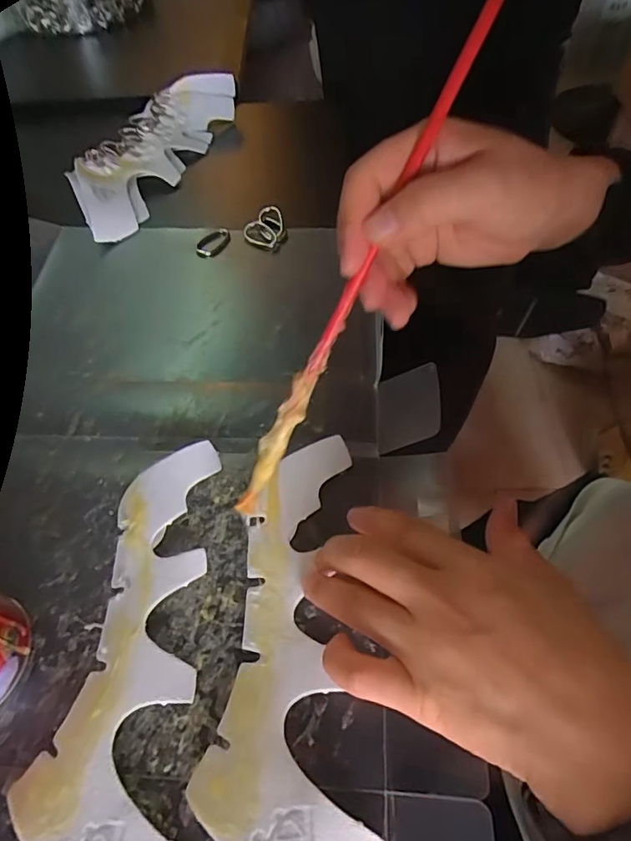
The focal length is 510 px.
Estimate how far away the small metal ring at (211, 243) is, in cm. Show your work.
Edge pixels: (199, 257), (228, 230)
True size ≈ 3.3 cm
Apparent size = √((228 − 199)² + (257 − 230)²) = 40 px
Distance = focal length × true size / apparent size = 510 × 3.3 / 40 = 42.1 cm
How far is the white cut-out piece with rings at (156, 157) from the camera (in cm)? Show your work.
Edge pixels: (80, 209), (235, 83)
True size ≈ 18.6 cm
Apparent size = √((235 − 80)² + (209 − 83)²) = 200 px
Distance = focal length × true size / apparent size = 510 × 18.6 / 200 = 47.4 cm
